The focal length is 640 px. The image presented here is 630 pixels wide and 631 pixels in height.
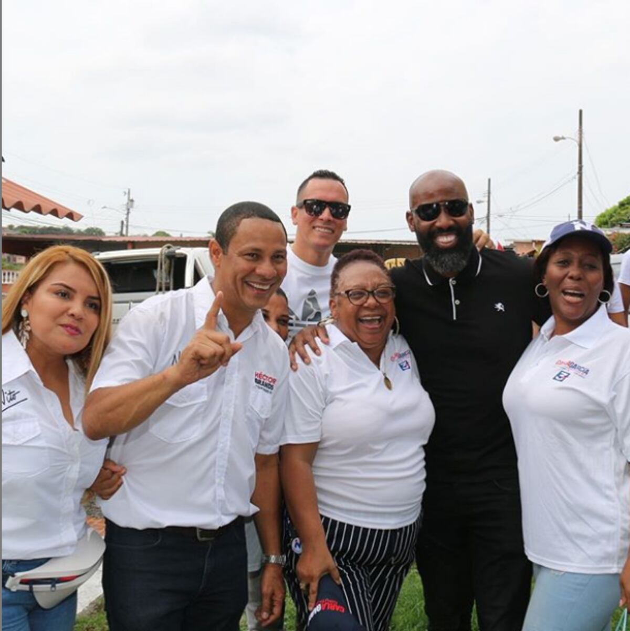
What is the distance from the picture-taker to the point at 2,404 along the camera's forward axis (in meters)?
2.14

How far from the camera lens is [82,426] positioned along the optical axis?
233 centimetres

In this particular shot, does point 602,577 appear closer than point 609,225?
Yes

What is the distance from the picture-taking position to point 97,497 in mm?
2520

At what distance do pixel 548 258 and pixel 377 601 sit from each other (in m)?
1.79

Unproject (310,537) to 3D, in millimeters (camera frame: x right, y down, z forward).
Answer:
(-22, 974, 2781)

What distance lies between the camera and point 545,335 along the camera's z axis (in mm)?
2973

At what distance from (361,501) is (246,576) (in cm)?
59

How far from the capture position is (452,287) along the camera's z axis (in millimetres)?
3273

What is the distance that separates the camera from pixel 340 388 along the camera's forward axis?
2.89m

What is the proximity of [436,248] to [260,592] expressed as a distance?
85.2 inches

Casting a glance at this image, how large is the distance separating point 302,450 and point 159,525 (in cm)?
70

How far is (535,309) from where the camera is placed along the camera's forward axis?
3.17 metres

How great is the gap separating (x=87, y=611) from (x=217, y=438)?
2565mm

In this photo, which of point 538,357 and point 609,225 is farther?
point 609,225

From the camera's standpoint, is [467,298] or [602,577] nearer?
[602,577]

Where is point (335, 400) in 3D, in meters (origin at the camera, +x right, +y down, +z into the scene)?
(0.09, 0.38, 2.88)

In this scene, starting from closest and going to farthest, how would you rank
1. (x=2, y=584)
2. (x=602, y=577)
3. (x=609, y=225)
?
(x=2, y=584) → (x=602, y=577) → (x=609, y=225)

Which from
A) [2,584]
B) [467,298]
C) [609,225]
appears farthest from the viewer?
[609,225]

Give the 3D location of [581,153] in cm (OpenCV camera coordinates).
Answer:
(1260, -768, 3003)

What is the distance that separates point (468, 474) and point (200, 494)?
52.3 inches

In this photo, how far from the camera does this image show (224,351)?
2227mm

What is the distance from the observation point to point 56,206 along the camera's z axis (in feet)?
27.5
